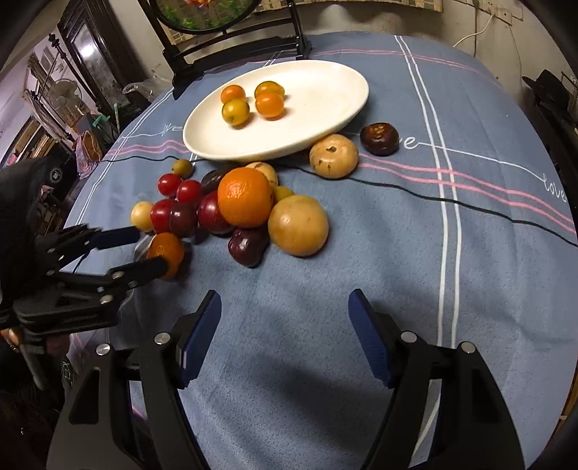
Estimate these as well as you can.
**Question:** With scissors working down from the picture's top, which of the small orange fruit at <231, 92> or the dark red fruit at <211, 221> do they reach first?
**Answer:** the small orange fruit

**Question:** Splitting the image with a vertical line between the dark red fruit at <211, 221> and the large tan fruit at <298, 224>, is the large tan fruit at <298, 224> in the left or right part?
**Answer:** right

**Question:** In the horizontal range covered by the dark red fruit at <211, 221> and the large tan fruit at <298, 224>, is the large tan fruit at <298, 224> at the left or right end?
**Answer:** right

